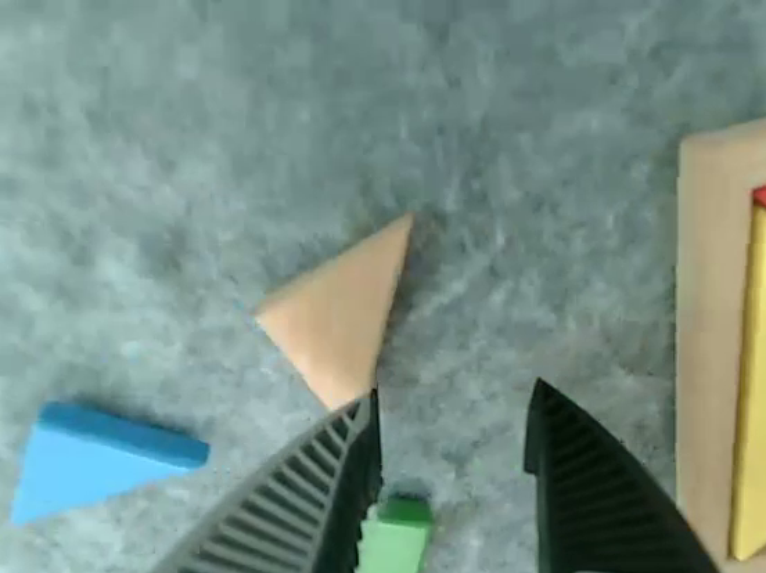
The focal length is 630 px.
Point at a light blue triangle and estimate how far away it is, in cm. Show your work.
Location: (87, 456)
Opposite edges: (88, 409), (113, 494)
Size in the image = √((113 − 88)² + (494 − 409)²) = 89 px
Actual size ≈ 1.9 cm
Distance from the camera = focal length × actual size ÷ size in the image = 630 × 1.9 ÷ 89 = 13.4 cm
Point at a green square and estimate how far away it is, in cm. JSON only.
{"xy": [395, 536], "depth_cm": 14.6}
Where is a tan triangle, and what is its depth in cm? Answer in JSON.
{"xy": [324, 319], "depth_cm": 11.7}
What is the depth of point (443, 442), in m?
0.14
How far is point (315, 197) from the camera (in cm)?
11.3
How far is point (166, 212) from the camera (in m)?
0.11
